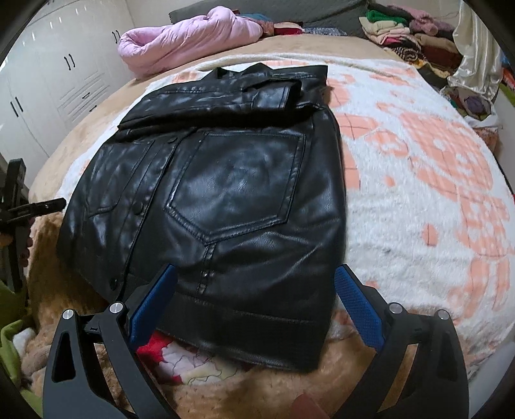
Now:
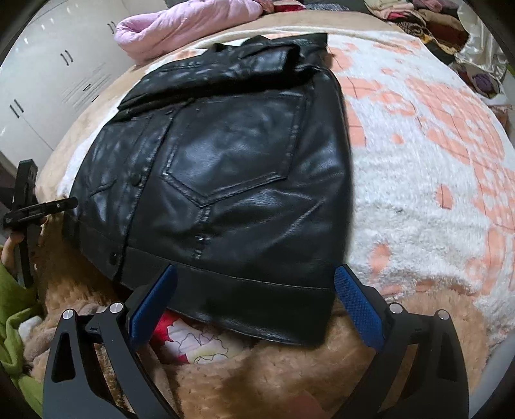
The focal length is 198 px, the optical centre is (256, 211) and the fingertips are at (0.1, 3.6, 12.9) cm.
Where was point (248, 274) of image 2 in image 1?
[250, 308]
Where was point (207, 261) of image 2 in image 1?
[212, 296]
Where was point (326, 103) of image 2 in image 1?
[325, 146]
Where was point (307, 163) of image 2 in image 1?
[306, 208]
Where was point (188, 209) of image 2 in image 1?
[193, 245]
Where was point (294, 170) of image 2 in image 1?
[294, 214]
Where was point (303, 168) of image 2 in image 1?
[302, 212]
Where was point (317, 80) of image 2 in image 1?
[317, 119]
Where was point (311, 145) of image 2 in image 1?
[310, 190]
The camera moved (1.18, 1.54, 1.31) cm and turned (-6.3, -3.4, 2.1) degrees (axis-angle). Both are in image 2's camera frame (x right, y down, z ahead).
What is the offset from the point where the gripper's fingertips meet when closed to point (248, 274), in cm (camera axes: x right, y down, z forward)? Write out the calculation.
In image 1: (250, 308)
Lens distortion: small
With the camera's turn undone = (250, 308) rotated by (6.3, 3.4, -2.1) degrees = (265, 282)
Disparity in x = 265 − 248 = 17 px
Pixels from centre = 265 − 256 = 9 px
Depth = (focal length × move right − pixels from centre × move ahead) ÷ disparity = (198 × 1.18 − 9 × 1.31) ÷ 17 = (233.64 − 11.79) ÷ 17 = 221.85 ÷ 17 = 13.0 cm
Right of the camera = (x − centre x) × depth ÷ focal length = (248 − 256) × 13.0 ÷ 198 = -0.5 cm
Down from the camera = (y − centre y) × depth ÷ focal length = (274 − 211) × 13.0 ÷ 198 = 4.1 cm
Offset = (right, down, depth) − fingertips = (-0.5, 4.1, 13.0) − (0.1, 3.6, 12.9) = (-0.6, 0.5, 0.1) cm
Between the fingers? yes
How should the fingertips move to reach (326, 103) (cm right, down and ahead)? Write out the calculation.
In image 1: (325, 146)
Lens distortion: too large to triangulate
Depth by eye ≈ 17.3 cm
Right of the camera ≈ 7.3 cm
Down from the camera ≈ -11.1 cm
Offset = (right, down, depth) − fingertips = (7.3, -11.1, 17.3) − (0.1, 3.6, 12.9) = (7.2, -14.7, 4.4) cm
Between the fingers? no
